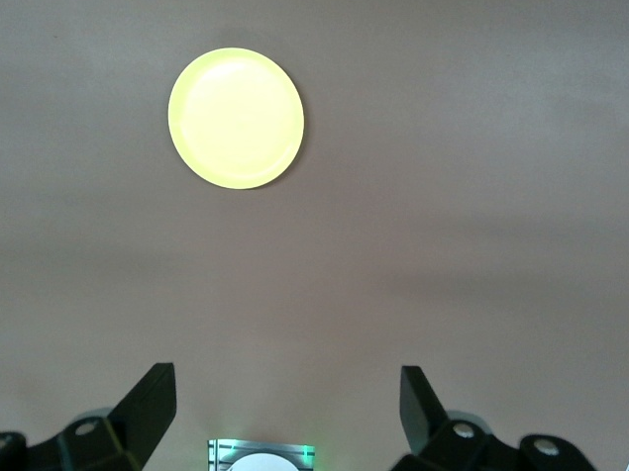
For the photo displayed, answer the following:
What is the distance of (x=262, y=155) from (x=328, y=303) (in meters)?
0.248

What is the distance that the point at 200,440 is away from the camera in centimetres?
68.8

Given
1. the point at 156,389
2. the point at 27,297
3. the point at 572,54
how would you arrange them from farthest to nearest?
1. the point at 27,297
2. the point at 572,54
3. the point at 156,389

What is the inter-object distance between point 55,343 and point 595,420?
93.3 centimetres

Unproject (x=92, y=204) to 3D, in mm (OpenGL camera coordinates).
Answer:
(-332, 47, -573)

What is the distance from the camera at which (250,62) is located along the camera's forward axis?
20.09 inches

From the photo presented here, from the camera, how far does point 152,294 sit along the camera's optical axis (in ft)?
2.004

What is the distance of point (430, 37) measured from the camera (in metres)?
0.500

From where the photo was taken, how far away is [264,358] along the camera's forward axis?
2.093 feet

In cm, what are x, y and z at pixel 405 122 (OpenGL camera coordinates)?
(12.6, 15.8, -53.0)

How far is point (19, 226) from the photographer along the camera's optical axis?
584mm

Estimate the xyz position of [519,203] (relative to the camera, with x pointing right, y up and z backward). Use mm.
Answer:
(301, 47, -557)

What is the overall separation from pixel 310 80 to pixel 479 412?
610mm

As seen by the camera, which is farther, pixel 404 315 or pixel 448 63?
pixel 404 315

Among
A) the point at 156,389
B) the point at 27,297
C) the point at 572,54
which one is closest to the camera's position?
the point at 156,389

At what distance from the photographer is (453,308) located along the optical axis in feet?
1.984

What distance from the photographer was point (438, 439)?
0.103 m

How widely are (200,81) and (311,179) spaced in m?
0.201

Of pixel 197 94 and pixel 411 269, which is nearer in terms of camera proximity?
pixel 197 94

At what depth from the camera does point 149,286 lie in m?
0.608

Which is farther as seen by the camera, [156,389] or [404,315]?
[404,315]

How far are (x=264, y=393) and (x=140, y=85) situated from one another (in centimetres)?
52.0

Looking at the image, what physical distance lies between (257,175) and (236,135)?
63mm
